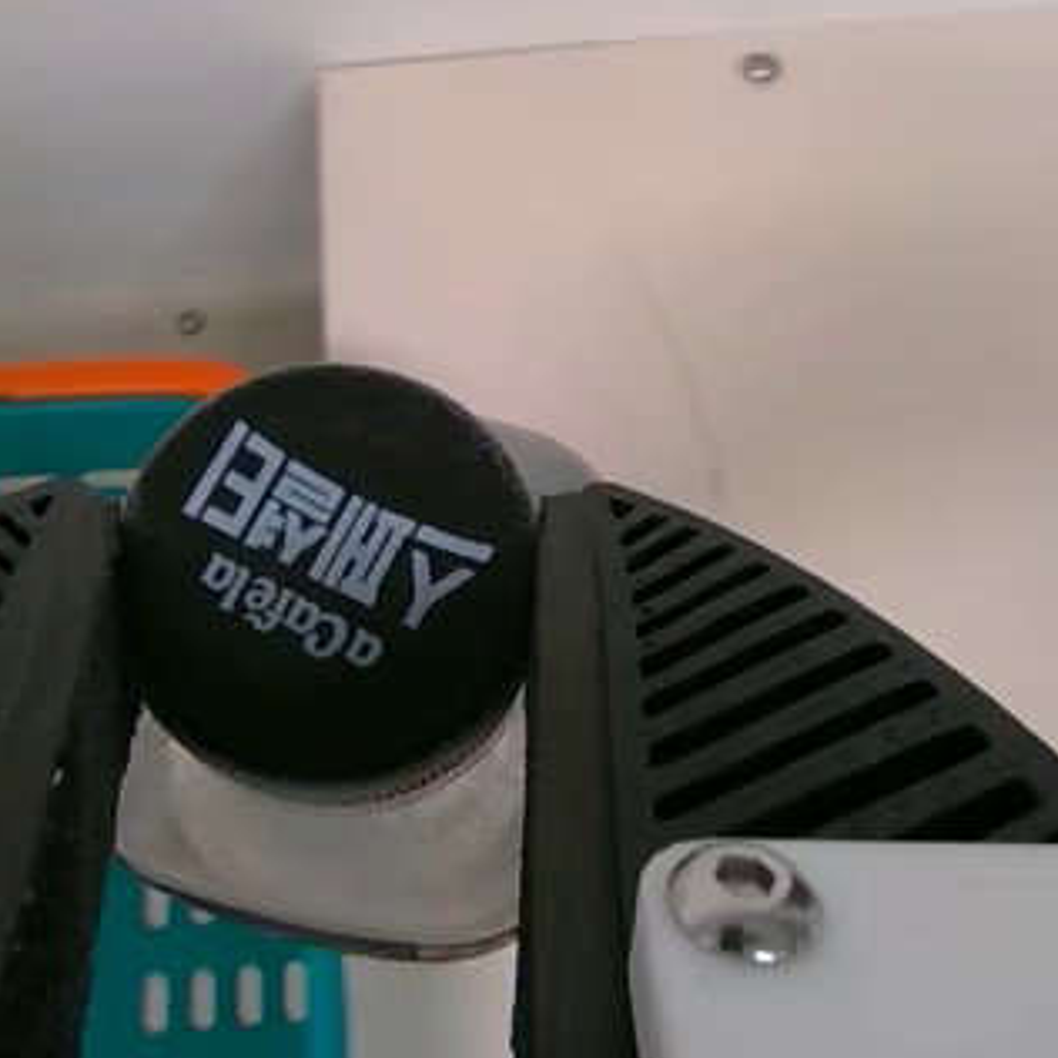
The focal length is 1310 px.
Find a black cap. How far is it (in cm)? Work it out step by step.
Position in the image: (329, 540)
Endpoints: (329, 366), (329, 791)
Span in pixels = 791 - 366 = 425 px
Actual span ≈ 3.9 cm
Distance = focal length * actual span / span in pixels = 1310 * 3.9 / 425 = 12.0 cm
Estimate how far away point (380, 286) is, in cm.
47.2
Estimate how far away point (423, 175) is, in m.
0.49
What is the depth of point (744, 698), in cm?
9.2
